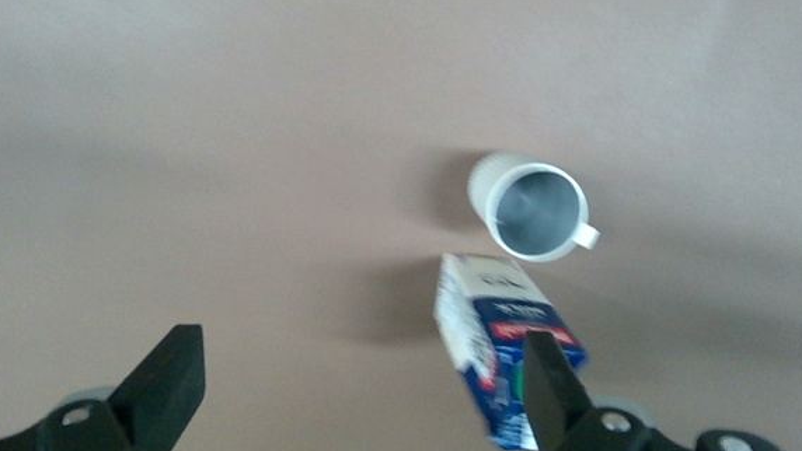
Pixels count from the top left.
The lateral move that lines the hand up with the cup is 14.2cm right.
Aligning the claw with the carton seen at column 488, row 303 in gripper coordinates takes 8.2cm right and 8.1cm down.
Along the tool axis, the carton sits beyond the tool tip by 26.7cm.
